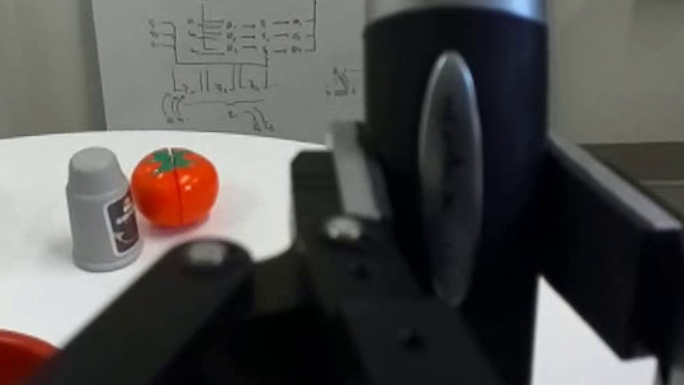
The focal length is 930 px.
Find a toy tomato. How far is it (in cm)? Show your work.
Location: (170, 181)
Opposite edges: (174, 149), (174, 226)
Apparent span = 226 - 149 = 77 px
Physical span: about 5.2 cm
Distance from the camera = focal length * physical span / apparent span = 930 * 5.2 / 77 = 62.8 cm
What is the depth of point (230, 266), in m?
0.118
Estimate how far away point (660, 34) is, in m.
2.054
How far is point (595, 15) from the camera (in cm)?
203.7
